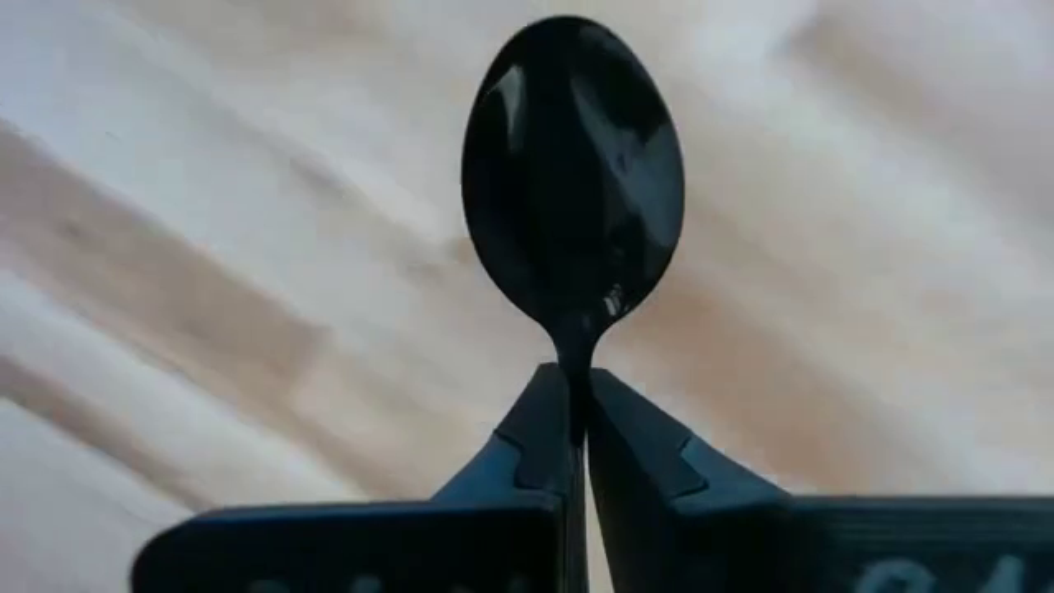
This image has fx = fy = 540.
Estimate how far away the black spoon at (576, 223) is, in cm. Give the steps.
Physical size ~ 4.0 cm
Endpoints: (486, 270), (682, 169)
Apparent size = sqrt((682 - 486)**2 + (270 - 169)**2) = 220 px
Depth = focal length * physical size / apparent size = 540 * 4.0 / 220 = 9.8 cm
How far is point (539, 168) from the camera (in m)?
0.092
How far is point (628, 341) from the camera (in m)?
0.156
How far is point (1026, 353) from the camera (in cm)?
14.5
